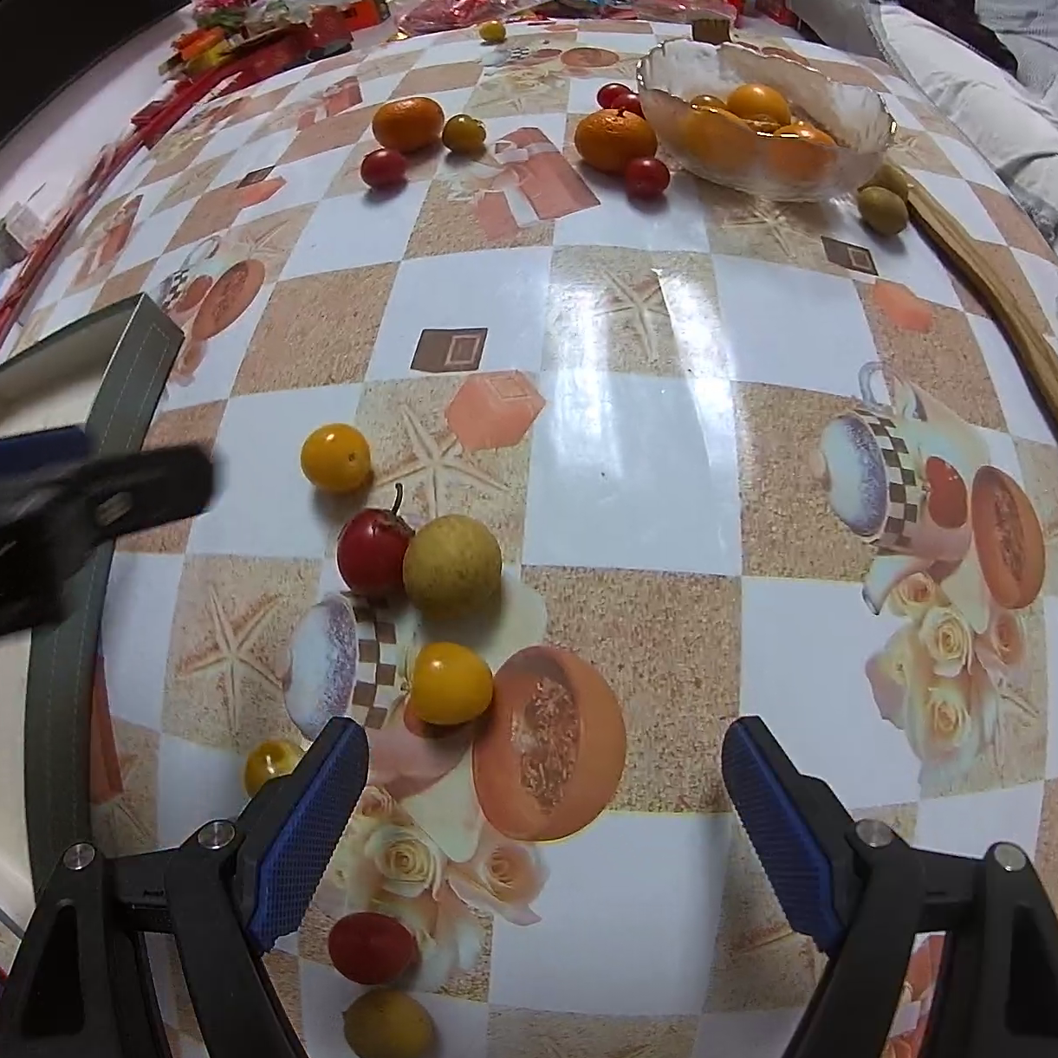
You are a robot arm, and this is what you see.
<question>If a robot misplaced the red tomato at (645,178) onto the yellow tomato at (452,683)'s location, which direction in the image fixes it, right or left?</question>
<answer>Right</answer>
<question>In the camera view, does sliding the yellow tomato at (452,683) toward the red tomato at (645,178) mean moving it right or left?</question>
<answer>Right</answer>
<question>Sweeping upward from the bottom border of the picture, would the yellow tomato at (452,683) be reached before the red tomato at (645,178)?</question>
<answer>Yes</answer>
